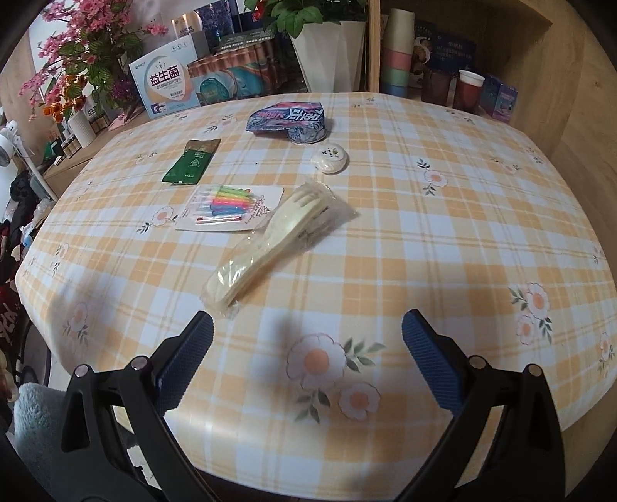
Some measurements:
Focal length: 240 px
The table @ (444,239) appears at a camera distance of 0.191 m.
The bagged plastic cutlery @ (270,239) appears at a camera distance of 0.175 m.
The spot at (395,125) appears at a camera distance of 0.320 m.
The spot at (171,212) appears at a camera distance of 0.241 m.
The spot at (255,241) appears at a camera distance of 0.179 m.
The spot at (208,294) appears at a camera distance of 0.169 m.
